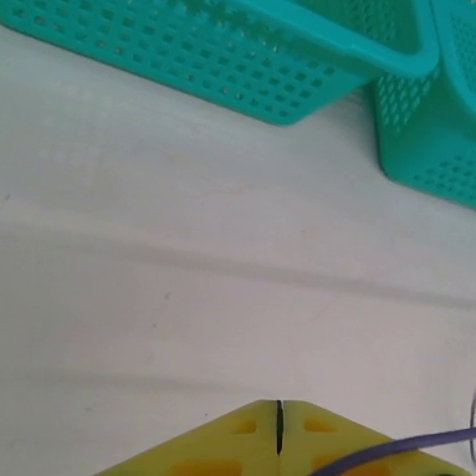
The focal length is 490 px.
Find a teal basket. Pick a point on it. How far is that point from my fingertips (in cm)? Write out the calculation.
Where the fingertips would meet: pixel (281, 426), depth ~ 9.4 cm
Teal basket: pixel (267, 32), depth ~ 23.6 cm
Forward = object depth - fingertip depth = 23.6 - 9.4 = 14.2 cm
Right of the fingertips ~ -0.4 cm
Down from the fingertips ~ -13.7 cm
Total distance = sqrt(forward**2 + right**2 + down**2) = sqrt(14.2**2 + (-0.4)**2 + (-13.7)**2) = 19.7 cm
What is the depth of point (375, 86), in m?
0.383
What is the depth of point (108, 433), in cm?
20.8
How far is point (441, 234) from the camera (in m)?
0.363
